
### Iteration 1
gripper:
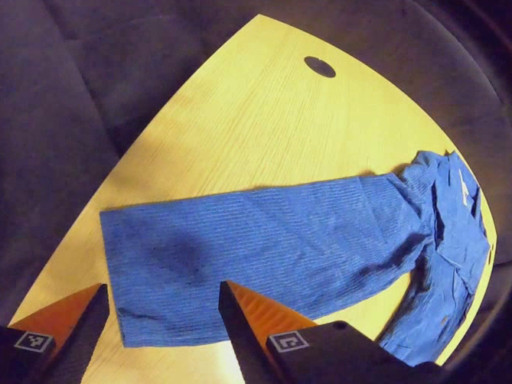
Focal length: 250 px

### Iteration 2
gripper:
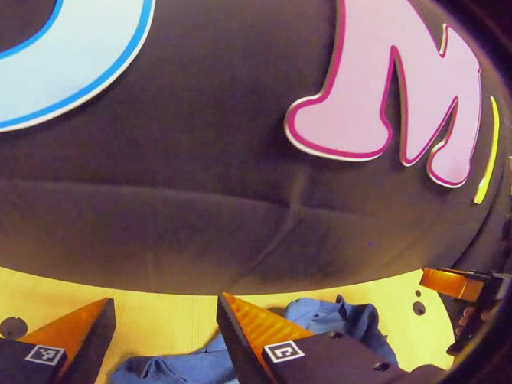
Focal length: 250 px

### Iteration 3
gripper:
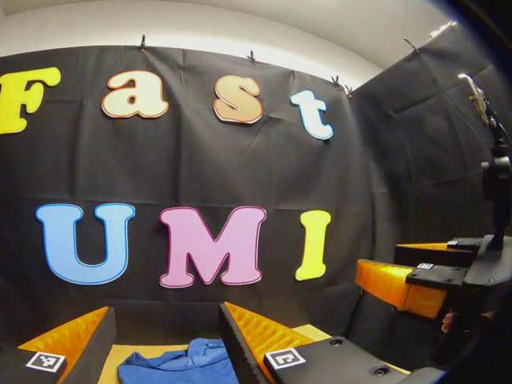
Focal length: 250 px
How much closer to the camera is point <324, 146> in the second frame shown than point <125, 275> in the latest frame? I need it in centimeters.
46.1 cm
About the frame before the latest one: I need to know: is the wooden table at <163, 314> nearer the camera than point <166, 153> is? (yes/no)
no
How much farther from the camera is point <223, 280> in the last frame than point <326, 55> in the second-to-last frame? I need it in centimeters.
62.3 cm
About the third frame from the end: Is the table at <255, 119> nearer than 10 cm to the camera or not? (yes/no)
no
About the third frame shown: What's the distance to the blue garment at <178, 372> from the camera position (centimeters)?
approx. 54.1 cm
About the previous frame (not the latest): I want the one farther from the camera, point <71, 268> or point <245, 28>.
point <71, 268>
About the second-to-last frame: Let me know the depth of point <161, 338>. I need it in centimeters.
approx. 28.7 cm
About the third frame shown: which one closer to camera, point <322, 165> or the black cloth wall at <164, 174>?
the black cloth wall at <164, 174>
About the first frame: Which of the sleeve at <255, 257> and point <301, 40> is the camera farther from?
point <301, 40>
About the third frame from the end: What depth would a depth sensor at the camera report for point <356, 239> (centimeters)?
approx. 23.9 cm
